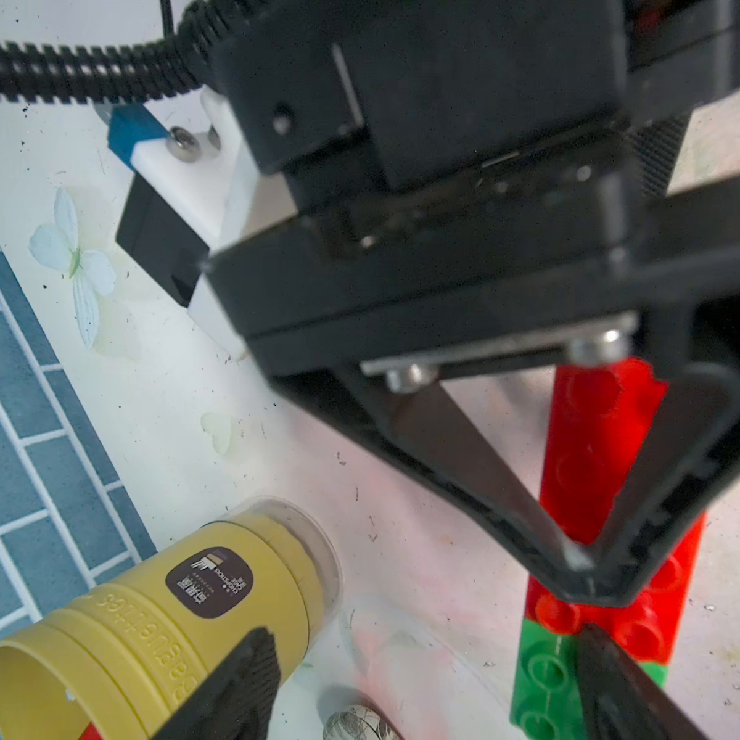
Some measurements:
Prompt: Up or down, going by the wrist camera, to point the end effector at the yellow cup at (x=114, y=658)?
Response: Down

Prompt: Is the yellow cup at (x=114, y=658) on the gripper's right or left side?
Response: Left

